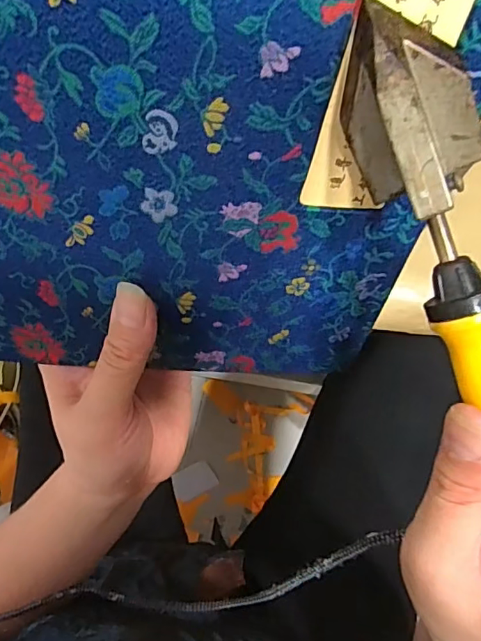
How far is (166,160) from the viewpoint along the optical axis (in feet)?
0.56

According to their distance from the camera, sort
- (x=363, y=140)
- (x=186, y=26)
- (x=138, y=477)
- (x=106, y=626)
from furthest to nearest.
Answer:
(x=106, y=626) → (x=138, y=477) → (x=363, y=140) → (x=186, y=26)

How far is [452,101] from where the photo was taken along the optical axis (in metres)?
0.16

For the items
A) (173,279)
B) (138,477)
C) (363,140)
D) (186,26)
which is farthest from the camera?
(138,477)

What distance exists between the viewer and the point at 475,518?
16.5 centimetres

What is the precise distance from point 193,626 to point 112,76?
292 mm

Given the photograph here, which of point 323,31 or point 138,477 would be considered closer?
point 323,31

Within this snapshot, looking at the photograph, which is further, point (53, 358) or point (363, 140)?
point (53, 358)

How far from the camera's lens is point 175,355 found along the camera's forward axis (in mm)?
229

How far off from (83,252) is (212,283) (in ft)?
0.17

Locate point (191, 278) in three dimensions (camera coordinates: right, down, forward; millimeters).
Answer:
(-21, -15, 204)

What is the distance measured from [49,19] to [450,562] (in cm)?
20.4

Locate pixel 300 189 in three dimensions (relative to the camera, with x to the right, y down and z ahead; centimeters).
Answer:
(1.9, -4.3, 18.7)

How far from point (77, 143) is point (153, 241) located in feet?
0.14

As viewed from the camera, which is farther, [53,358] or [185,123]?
[53,358]

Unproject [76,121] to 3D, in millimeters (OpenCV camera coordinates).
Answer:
(-52, -60, 159)

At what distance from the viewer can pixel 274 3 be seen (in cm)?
14.9

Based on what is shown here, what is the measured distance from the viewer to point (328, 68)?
0.530 ft

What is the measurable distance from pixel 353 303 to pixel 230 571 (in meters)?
0.30

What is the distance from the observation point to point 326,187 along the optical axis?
189mm

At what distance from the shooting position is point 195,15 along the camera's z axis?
5.77 inches

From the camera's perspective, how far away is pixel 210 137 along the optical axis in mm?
168

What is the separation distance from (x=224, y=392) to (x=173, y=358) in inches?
34.88
